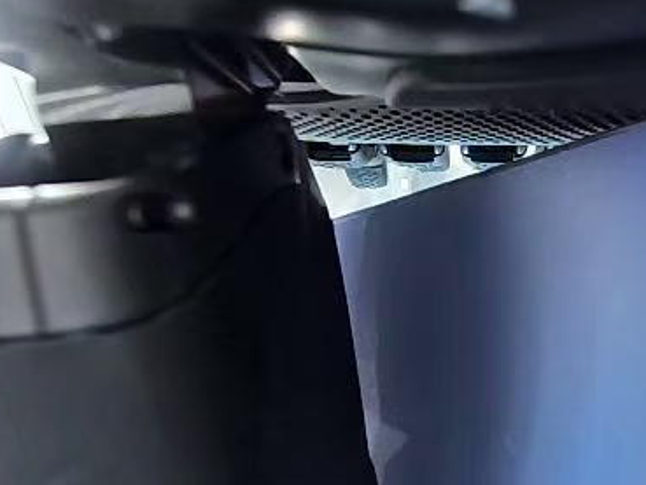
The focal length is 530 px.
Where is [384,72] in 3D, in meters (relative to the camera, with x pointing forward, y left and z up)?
(0.053, -0.006, 0.017)

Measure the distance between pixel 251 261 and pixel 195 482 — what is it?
0.02 m

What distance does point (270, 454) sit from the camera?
0.05 m

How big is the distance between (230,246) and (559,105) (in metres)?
0.05

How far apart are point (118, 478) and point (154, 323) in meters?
0.01

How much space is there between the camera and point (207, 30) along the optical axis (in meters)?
0.05

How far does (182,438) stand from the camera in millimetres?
46

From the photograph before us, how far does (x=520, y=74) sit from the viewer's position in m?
0.06

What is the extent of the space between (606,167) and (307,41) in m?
0.04

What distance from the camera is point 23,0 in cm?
5.2

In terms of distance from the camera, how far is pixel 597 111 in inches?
2.62

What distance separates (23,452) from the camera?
0.05 meters

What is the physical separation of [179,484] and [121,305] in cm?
1.6

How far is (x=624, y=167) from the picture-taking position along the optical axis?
0.199 feet

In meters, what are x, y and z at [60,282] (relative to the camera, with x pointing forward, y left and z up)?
(0.046, 0.020, -0.003)

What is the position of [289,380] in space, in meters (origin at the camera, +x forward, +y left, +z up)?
(0.055, 0.003, -0.014)

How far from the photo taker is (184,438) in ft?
0.15

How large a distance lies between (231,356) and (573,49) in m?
0.05
